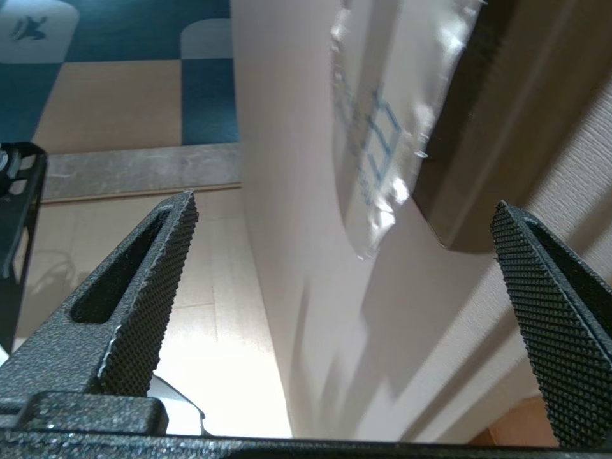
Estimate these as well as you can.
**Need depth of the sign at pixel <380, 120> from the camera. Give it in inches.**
4.8 inches

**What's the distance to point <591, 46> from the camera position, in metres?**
0.099 metres

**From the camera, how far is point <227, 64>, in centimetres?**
204.7 centimetres

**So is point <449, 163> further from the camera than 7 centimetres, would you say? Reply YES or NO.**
YES

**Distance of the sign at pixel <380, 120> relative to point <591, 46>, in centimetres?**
5.4 centimetres

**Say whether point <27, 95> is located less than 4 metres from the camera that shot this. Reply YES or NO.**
YES

